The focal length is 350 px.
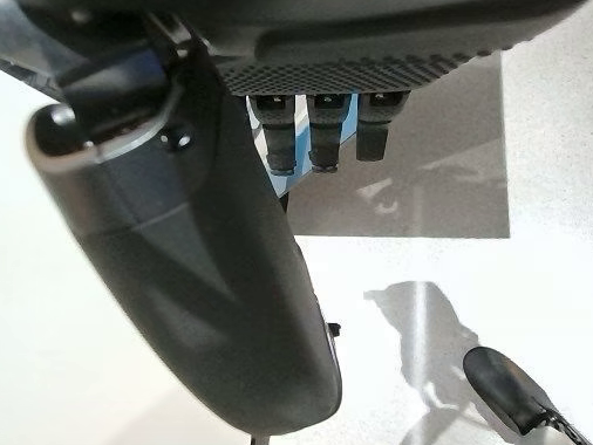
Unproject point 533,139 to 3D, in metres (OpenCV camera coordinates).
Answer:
(0.394, -0.138, 0.594)

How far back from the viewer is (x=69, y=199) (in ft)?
0.170

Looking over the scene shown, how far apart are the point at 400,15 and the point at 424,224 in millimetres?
617

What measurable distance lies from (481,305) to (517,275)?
70 mm

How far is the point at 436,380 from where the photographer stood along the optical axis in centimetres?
55.7

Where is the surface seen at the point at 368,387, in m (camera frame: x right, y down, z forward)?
(0.121, 0.277, 0.591)

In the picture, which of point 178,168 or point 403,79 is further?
point 403,79

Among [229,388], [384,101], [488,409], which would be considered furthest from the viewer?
[488,409]

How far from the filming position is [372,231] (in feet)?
2.190

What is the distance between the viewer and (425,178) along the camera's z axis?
0.655 meters

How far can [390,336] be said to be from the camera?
1.964ft

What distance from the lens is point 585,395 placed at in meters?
0.485

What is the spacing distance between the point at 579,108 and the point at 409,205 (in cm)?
30.5

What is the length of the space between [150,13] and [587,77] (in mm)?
768

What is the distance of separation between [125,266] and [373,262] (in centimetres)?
61.8

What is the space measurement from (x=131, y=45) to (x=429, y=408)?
0.636 meters

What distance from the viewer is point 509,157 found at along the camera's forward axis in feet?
1.971

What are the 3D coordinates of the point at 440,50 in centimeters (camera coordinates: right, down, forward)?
(2.6, -3.2, 6.6)

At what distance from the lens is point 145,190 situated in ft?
0.167

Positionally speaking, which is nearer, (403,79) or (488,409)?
(403,79)

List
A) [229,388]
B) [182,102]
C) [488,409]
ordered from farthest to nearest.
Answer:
[488,409], [229,388], [182,102]

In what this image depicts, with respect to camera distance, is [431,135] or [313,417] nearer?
[313,417]

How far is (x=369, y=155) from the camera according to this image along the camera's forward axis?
0.186m
